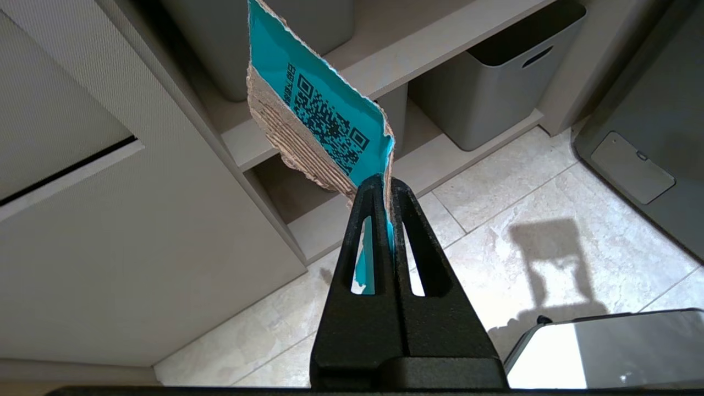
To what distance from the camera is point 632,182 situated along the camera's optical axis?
801mm

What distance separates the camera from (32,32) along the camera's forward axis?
0.25 metres

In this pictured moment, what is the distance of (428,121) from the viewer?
971 mm

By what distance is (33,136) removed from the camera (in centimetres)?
31.6

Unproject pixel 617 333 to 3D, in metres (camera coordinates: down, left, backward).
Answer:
(0.191, -0.386, -0.514)

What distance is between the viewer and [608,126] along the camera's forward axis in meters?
0.78

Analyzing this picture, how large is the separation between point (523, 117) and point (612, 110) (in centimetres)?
20.1

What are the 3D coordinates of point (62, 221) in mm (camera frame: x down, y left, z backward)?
(21, 304, -377)

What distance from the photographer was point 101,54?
11.20 inches

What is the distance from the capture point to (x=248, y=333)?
0.82m

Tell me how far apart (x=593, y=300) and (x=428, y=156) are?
490 millimetres

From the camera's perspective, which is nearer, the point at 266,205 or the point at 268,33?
the point at 268,33

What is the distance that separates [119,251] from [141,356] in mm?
379

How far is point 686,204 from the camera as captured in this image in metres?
0.71

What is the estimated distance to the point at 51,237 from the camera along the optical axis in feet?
1.26

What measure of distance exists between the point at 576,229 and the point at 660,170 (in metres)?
0.20

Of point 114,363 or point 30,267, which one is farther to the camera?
point 114,363

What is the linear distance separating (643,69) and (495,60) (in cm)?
26.6

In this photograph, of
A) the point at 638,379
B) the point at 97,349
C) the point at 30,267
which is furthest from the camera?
the point at 97,349

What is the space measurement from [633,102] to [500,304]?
49.0cm

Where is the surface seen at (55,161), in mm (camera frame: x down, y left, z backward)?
(-39, 286, -347)

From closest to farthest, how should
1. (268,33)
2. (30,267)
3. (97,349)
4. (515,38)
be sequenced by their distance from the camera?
(268,33) → (30,267) → (97,349) → (515,38)
